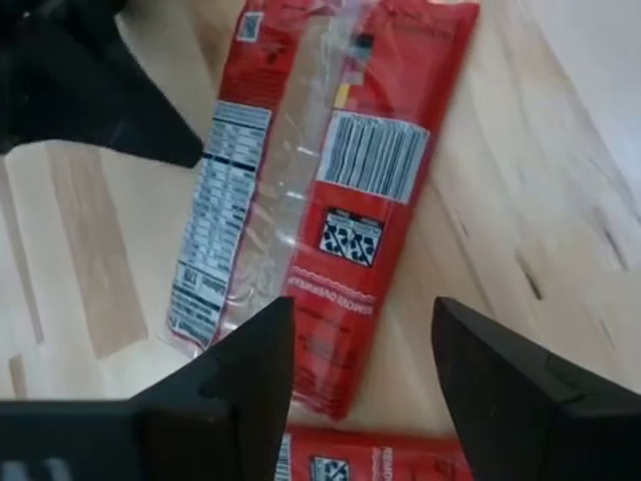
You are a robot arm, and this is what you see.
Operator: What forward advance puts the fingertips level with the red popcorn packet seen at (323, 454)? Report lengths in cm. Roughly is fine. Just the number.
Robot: 3
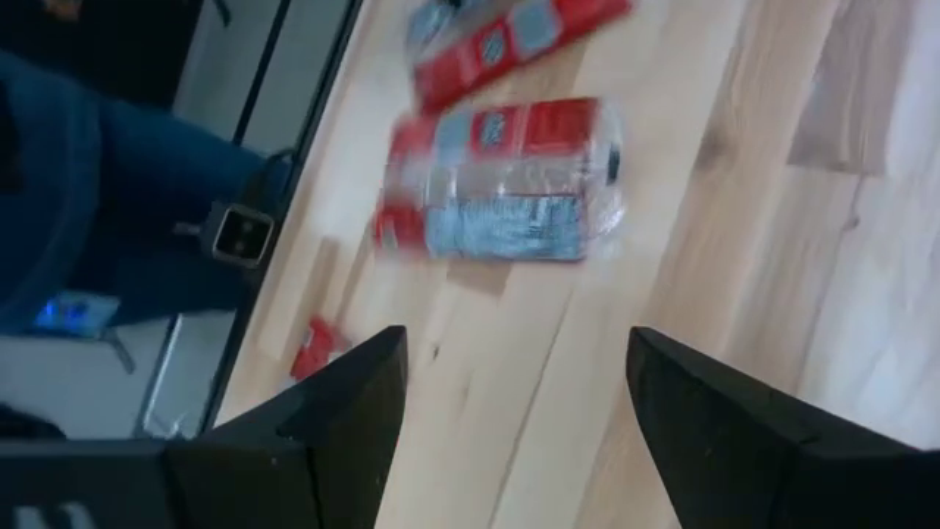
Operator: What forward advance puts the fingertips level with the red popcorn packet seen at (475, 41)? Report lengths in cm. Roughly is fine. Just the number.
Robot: 30
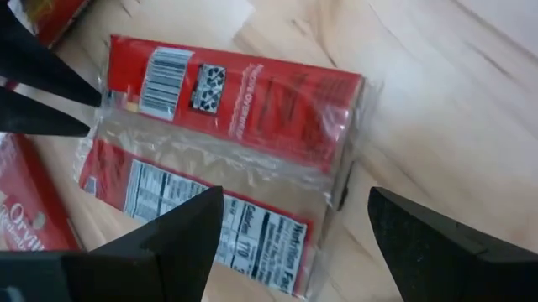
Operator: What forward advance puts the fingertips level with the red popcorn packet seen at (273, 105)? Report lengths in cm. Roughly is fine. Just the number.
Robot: 2
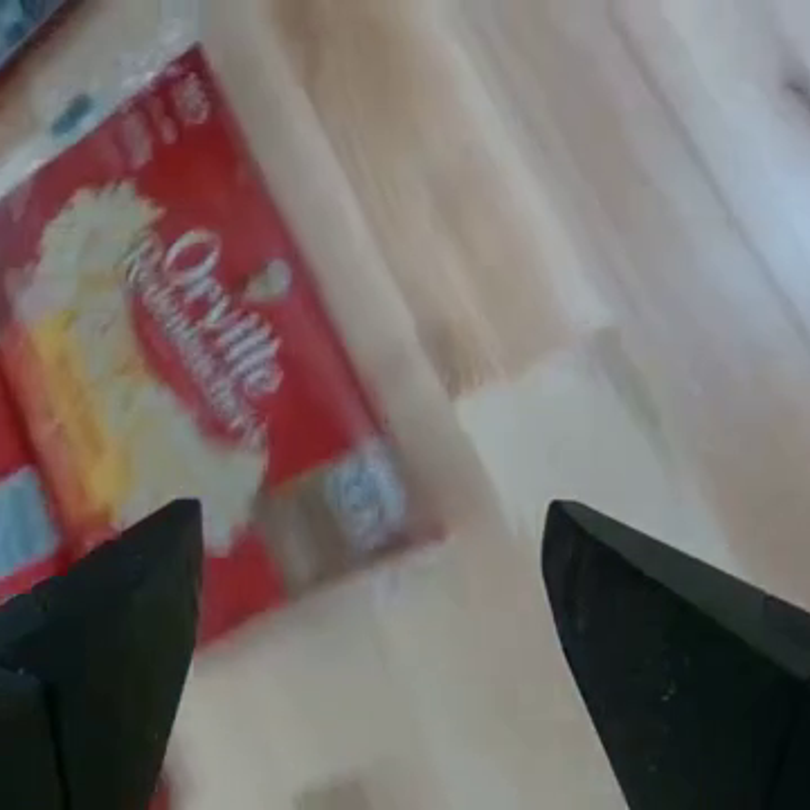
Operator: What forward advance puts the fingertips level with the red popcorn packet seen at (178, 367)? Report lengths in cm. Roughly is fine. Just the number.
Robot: 9
